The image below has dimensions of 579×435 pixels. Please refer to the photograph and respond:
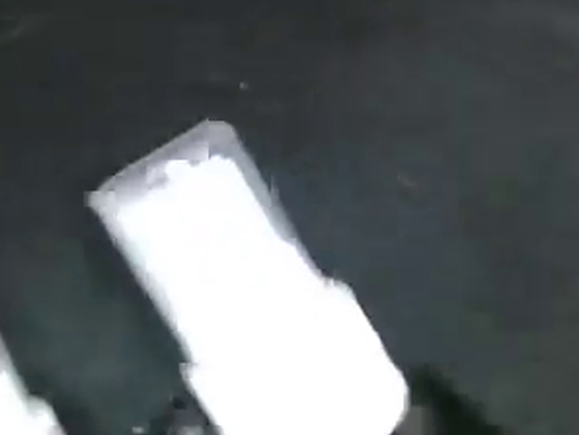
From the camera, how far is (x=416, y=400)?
0.122m

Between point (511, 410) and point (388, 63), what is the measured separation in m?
0.055

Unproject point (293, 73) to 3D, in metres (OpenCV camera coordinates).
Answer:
(0.001, -0.018, 0.112)

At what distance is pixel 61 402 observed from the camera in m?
0.130

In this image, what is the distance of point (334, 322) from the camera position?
0.391 feet

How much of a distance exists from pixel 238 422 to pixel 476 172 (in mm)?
46

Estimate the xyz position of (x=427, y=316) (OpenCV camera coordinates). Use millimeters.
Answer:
(20, 14, 124)

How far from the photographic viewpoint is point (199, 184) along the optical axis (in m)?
0.111

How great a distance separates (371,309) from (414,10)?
0.041 meters

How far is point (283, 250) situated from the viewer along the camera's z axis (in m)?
0.116

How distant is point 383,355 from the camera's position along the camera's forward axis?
0.406 feet

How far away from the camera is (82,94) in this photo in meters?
0.114

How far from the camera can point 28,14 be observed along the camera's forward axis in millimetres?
110

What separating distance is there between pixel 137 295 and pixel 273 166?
2.7cm

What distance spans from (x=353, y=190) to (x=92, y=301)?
1.56 inches

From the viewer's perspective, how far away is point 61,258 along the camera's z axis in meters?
0.122

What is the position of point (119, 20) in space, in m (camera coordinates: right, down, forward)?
(-0.020, -0.024, 0.110)

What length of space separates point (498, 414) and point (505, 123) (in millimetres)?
45
